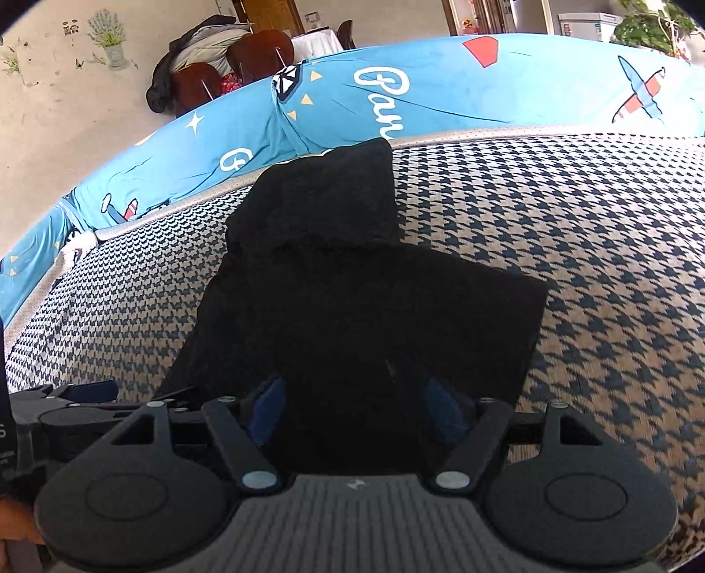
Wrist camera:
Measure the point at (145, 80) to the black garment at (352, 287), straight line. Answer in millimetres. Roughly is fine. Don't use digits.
two thousand thirty-one millimetres

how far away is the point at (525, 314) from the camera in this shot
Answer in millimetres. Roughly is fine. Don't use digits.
one hundred ninety-four millimetres

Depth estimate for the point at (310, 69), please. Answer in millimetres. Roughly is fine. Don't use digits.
four hundred thirty-eight millimetres

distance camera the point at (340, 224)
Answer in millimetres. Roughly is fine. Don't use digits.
three hundred twenty-one millimetres

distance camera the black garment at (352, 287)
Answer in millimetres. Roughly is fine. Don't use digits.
two hundred fifty-six millimetres

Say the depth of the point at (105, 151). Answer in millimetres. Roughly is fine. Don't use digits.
one thousand one hundred six millimetres

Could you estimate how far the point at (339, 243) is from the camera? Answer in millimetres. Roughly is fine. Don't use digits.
two hundred ninety-eight millimetres

